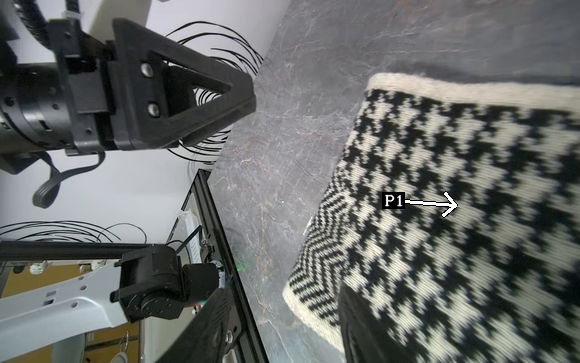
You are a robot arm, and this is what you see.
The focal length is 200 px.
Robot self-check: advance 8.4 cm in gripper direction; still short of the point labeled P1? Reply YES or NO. NO
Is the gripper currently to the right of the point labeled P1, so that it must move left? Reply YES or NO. NO
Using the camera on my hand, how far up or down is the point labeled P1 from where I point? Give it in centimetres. up: 0.8 cm
